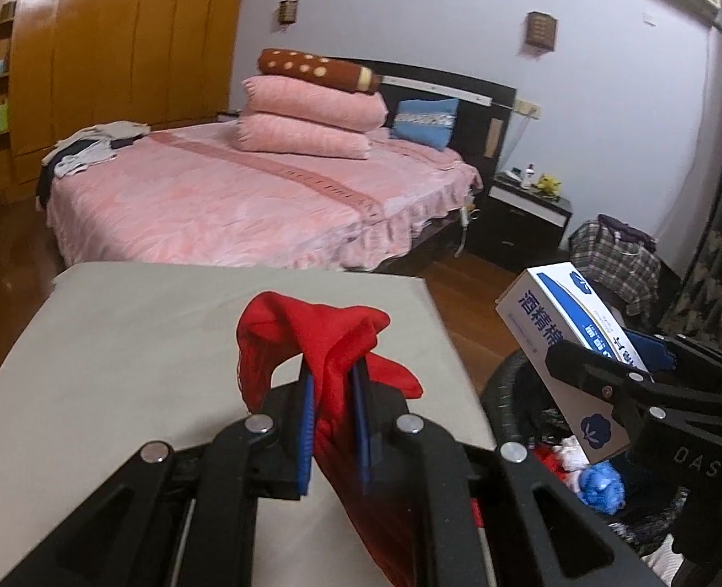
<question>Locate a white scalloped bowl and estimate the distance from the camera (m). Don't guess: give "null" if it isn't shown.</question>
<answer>null</answer>
<question>how far between the red cloth at (x=326, y=335) and the surface at (x=550, y=187)
Roughly is fine. Don't guess: give "null" if it isn't shown.</question>
<answer>2.07 m</answer>
